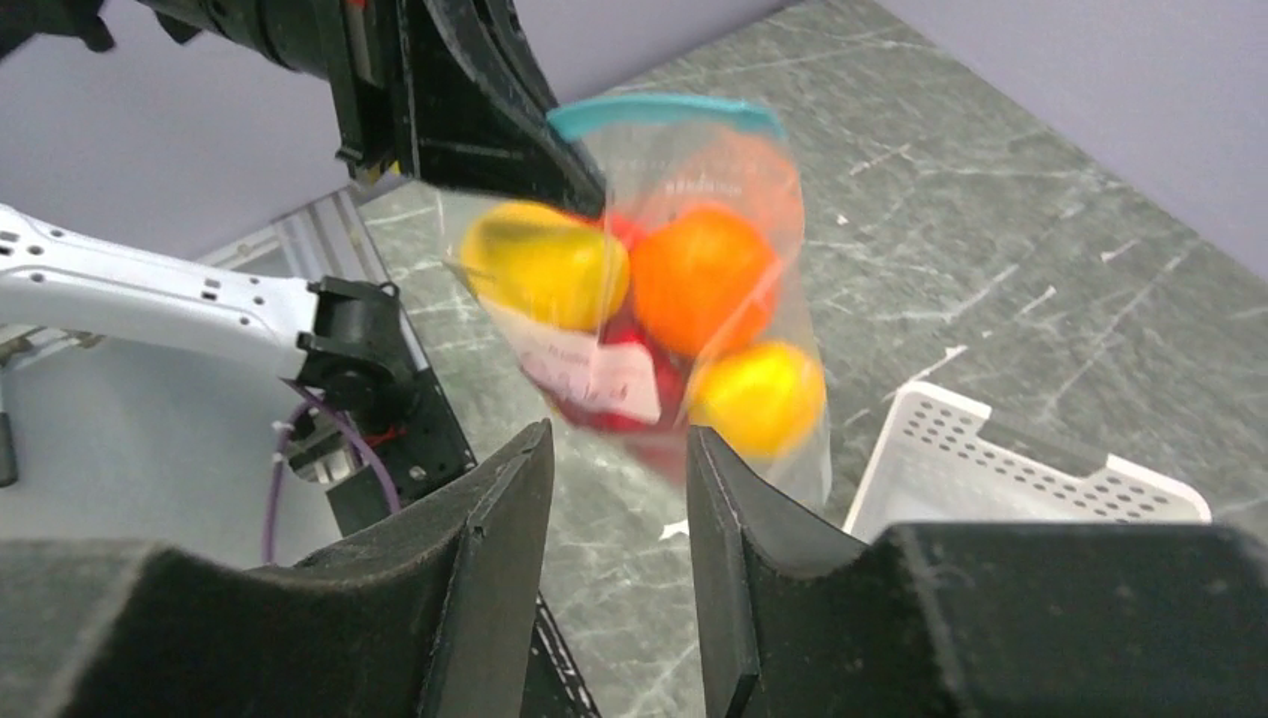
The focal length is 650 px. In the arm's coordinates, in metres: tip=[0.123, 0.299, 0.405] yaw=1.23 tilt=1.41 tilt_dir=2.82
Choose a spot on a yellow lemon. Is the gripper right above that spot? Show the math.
Yellow lemon: pixel (546, 262)
Where the gripper would land: (697, 648)
Error right in the picture ~ -0.053 m
Error up in the picture ~ 0.135 m
Picture right, in the arm's axes = (cos(yaw), sin(yaw)) = (cos(1.23), sin(1.23)) = (0.334, 0.942)
Picture up, in the arm's axes = (-sin(yaw), cos(yaw)) = (-0.942, 0.334)
Move = error right * picture right + error up * picture up = -0.053 * (0.334, 0.942) + 0.135 * (-0.942, 0.334) = (-0.145, -0.005) m
New position = tip + move = (0.123, 0.299) + (-0.145, -0.005) = (-0.022, 0.294) m
Length of the move = sqrt((-0.145)**2 + (-0.005)**2) = 0.145 m
Lined up (within 0.02 m)? 0.145 >= 0.02, so no
